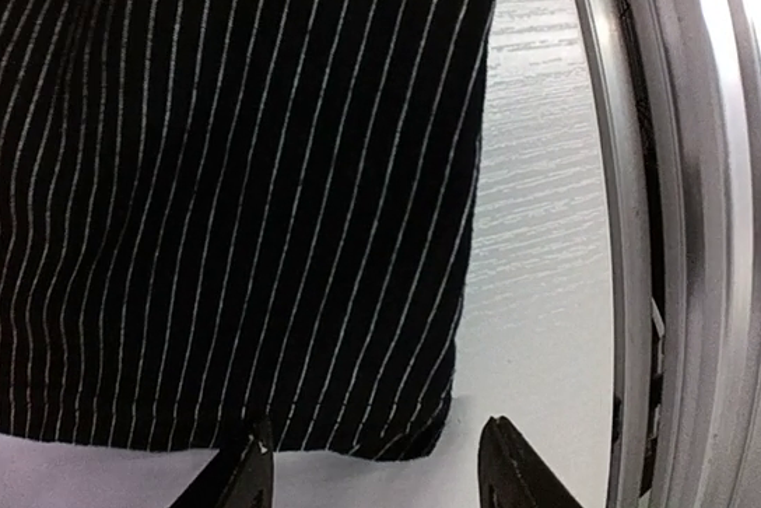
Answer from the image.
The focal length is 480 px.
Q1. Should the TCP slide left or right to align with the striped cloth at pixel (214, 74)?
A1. Left.

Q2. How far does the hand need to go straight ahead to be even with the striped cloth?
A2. 3 centimetres.

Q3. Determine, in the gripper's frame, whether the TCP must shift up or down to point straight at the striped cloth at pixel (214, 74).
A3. Up.

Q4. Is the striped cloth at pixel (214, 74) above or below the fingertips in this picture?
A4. Above.

